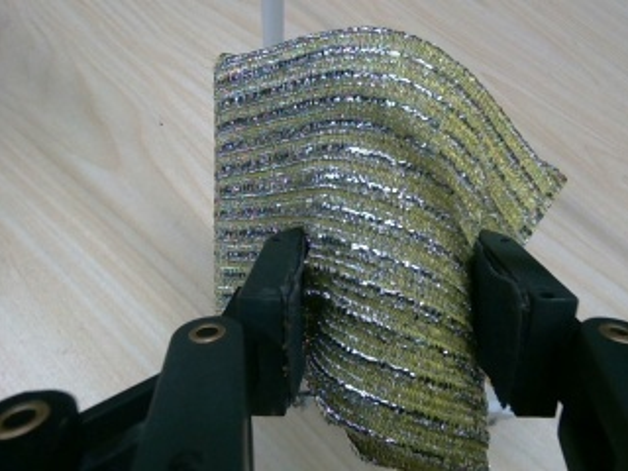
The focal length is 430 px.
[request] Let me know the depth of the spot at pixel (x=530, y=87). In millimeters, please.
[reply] Roughly 248 millimeters.
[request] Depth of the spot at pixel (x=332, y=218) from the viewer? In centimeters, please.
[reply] Estimated at 9.0 centimeters.
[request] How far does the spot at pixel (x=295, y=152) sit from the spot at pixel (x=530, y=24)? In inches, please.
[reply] They're about 10.2 inches apart.
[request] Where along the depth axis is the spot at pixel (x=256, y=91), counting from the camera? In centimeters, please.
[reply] It's roughly 11.0 centimeters from the lens.
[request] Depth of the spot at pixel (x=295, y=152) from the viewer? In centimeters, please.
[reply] Estimated at 10.0 centimeters.
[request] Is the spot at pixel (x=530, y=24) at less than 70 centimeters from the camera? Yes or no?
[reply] yes
